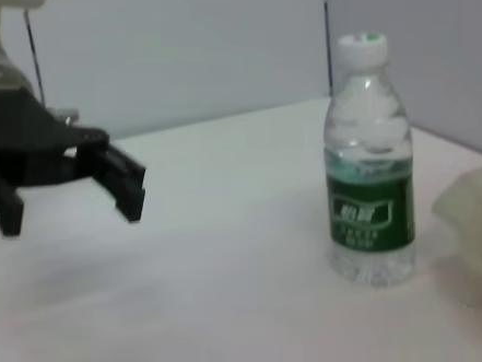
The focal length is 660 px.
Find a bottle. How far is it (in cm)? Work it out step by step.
Position in the image: (368, 146)
Endpoints: (364, 34), (373, 285)
Span in pixels = √((373 - 364)² + (285 - 34)²) = 251 px
Actual span ≈ 18.1 cm
Depth = focal length · actual span / span in pixels = 660 · 18.1 / 251 = 47.6 cm
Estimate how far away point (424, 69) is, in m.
0.75
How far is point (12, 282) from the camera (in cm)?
55.1
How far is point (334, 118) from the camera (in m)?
0.46
